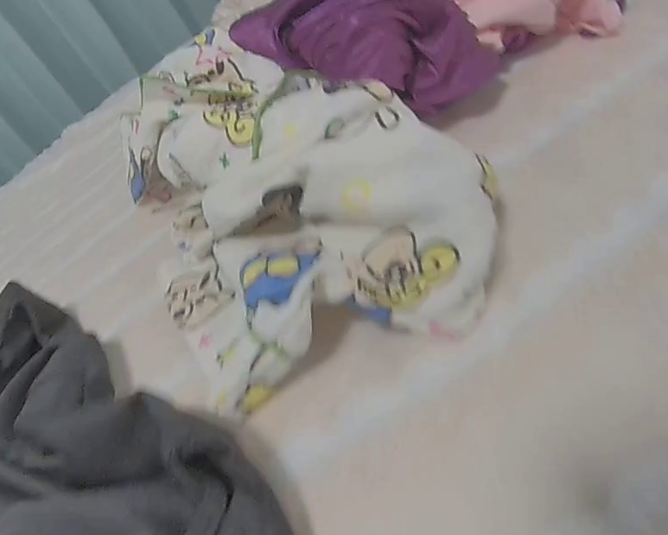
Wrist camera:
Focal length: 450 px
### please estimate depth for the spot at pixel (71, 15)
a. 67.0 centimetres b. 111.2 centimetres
b. 111.2 centimetres

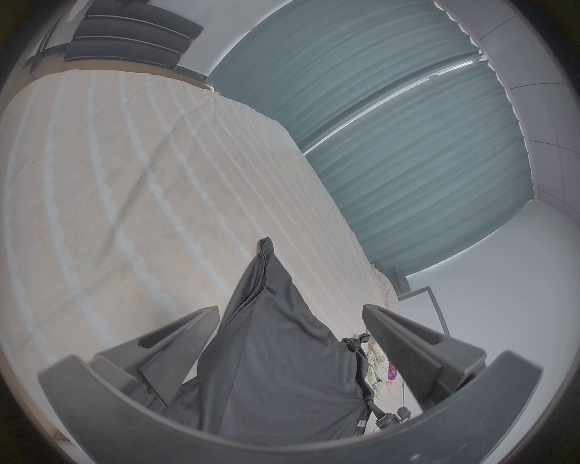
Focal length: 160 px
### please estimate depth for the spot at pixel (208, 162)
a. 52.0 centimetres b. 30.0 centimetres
b. 30.0 centimetres

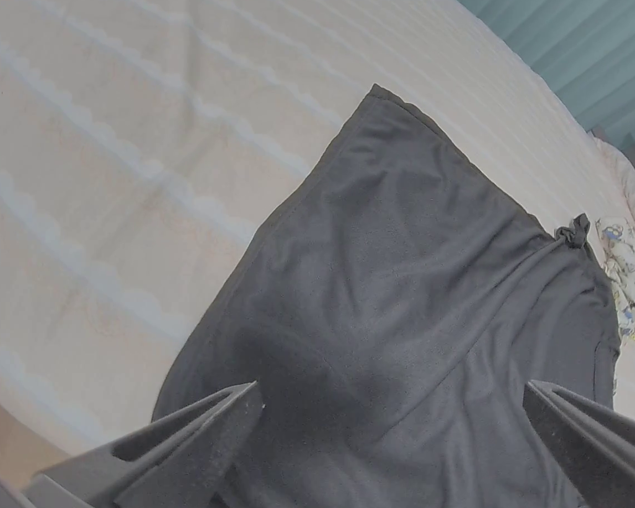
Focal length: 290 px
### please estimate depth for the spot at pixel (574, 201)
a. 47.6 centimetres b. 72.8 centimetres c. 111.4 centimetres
a. 47.6 centimetres

